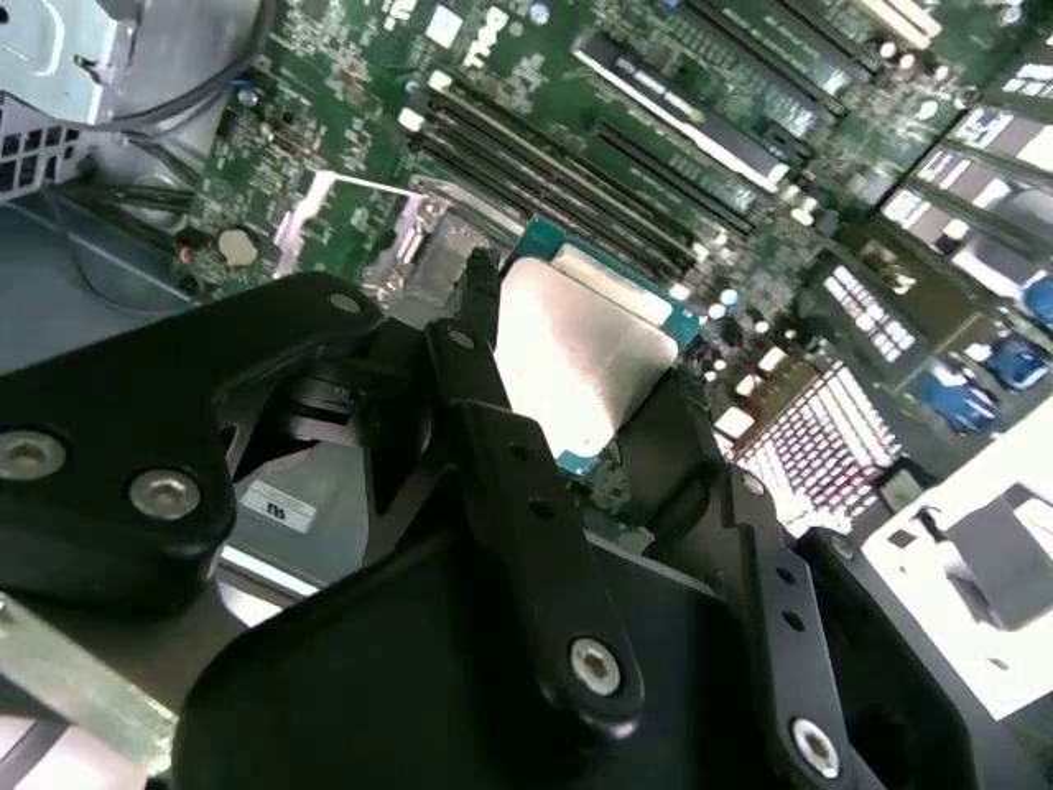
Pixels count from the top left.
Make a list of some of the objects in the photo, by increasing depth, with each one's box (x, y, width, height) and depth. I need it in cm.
black RAM slot: [768, 0, 116, 79]; 27.4 cm
black RAM slot: [683, 0, 164, 117]; 28.3 cm
black RAM slot: [446, 81, 247, 163]; 30.3 cm
black RAM slot: [597, 122, 155, 115]; 30.4 cm
black RAM slot: [433, 109, 261, 161]; 31.4 cm
black RAM slot: [431, 118, 253, 158]; 31.5 cm
black RAM slot: [418, 130, 265, 148]; 31.7 cm
black RAM slot: [429, 94, 267, 176]; 32.1 cm
green computer motherboard: [178, 0, 852, 316]; 34.7 cm

